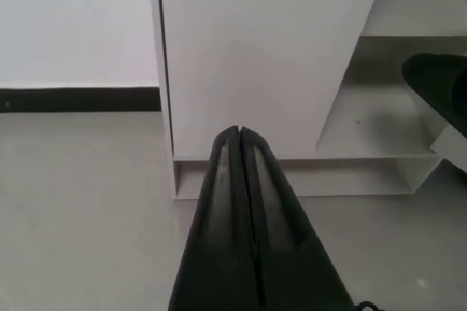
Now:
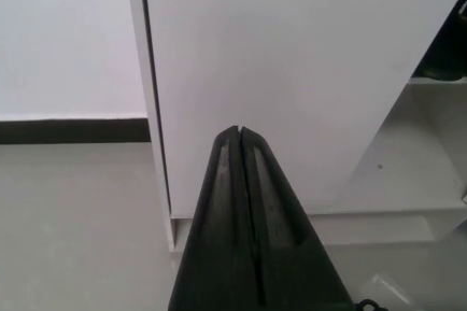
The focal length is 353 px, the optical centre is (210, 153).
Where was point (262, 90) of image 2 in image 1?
[250, 30]
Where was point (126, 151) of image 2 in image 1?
[133, 117]
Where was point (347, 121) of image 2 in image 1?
[319, 61]
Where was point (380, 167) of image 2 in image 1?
[356, 122]
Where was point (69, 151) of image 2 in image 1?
[82, 118]
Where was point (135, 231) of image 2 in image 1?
[142, 184]
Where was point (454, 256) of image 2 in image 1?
[424, 205]
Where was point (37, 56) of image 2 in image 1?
[58, 27]
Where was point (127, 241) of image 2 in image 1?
[135, 192]
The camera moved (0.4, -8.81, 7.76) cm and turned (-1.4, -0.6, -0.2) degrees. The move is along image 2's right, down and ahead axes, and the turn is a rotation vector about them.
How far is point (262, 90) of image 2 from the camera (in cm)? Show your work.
Same point in image 1: (250, 30)
Lens distortion: small
With the camera's turn undone = (250, 30) rotated by (1.4, 0.6, 0.2) degrees = (255, 20)
Parallax in y = 20 − 90 = -70 px
Pixels from centre = 20 − 153 = -133 px
Depth = (focal length × move down − pixels from centre × move ahead) ÷ parallax = (353 × (-8.81) − (-133) × 7.76) ÷ (-70) = (-3109.93 − (-1032.08)) ÷ (-70) = -2077.85 ÷ (-70) = 29.7 cm
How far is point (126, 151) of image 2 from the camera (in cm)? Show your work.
Same point in image 1: (133, 117)
Lens distortion: small
With the camera's turn undone = (133, 117) rotated by (1.4, 0.6, 0.2) degrees = (137, 108)
Parallax in y = 108 − 151 = -43 px
Pixels from centre = 108 − 153 = -45 px
Depth = (focal length × move down − pixels from centre × move ahead) ÷ parallax = (353 × (-8.81) − (-45) × 7.76) ÷ (-43) = (-3109.93 − (-349.2)) ÷ (-43) = -2760.73 ÷ (-43) = 64.2 cm
